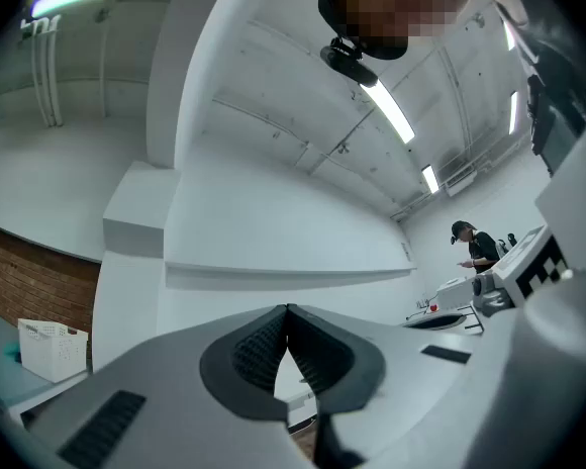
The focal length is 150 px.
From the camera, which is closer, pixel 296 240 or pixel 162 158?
pixel 162 158

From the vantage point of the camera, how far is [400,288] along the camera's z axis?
275.2 cm

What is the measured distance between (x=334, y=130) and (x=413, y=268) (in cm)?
382.3

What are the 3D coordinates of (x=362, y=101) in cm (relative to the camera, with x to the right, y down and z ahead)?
(90.9, -168.5, 150.0)

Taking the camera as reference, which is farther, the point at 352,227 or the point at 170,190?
the point at 352,227

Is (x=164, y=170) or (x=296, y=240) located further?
(x=296, y=240)

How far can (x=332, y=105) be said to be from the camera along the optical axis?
5.045 ft

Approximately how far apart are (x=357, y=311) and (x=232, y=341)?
2083 millimetres

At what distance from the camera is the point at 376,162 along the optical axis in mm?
2450

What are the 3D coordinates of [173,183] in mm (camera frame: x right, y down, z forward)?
(-795, -344, 821)

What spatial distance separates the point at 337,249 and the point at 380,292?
1.24 m

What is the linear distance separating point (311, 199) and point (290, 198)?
1.237 feet

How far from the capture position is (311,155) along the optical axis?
199.8 cm

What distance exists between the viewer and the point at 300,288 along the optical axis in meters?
1.43

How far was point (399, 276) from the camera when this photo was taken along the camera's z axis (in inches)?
116.52

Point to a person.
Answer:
(475, 247)

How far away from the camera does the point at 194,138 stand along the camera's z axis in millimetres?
1235

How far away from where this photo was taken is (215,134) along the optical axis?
1.52 metres
